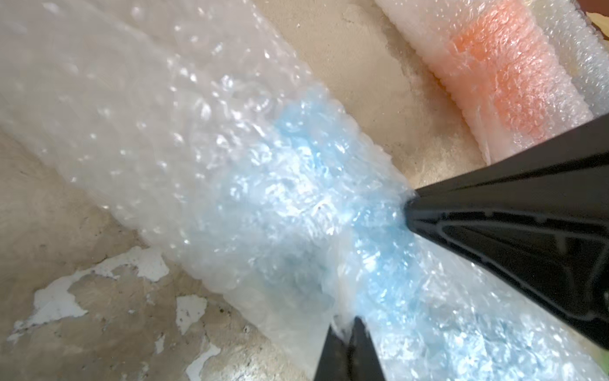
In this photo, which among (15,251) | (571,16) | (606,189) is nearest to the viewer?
(606,189)

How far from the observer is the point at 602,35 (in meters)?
0.36

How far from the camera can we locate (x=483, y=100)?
229 millimetres

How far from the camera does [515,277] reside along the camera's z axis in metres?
0.10

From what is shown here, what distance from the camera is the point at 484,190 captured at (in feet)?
0.30

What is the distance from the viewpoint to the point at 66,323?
137mm

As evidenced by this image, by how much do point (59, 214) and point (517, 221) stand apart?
0.593ft

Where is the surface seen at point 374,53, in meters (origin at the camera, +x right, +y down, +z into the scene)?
(0.064, -0.116, 0.252)

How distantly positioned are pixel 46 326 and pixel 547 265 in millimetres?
194

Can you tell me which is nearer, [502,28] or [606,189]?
[606,189]

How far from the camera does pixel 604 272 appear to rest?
78mm

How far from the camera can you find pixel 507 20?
8.17 inches

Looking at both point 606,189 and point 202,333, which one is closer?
point 606,189

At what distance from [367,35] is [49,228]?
0.812 feet

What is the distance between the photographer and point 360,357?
3.02 inches

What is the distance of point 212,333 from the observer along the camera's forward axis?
6.07 inches

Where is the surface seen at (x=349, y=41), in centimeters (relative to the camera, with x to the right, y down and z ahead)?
(4.0, -12.1, 24.4)

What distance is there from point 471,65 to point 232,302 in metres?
0.24

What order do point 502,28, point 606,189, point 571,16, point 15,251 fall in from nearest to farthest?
point 606,189 < point 15,251 < point 502,28 < point 571,16

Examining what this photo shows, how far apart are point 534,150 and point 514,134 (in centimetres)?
18.0

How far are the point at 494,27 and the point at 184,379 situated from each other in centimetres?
29.4

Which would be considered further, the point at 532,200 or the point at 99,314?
the point at 99,314

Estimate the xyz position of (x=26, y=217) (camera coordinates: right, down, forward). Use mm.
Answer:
(-113, 10, 140)
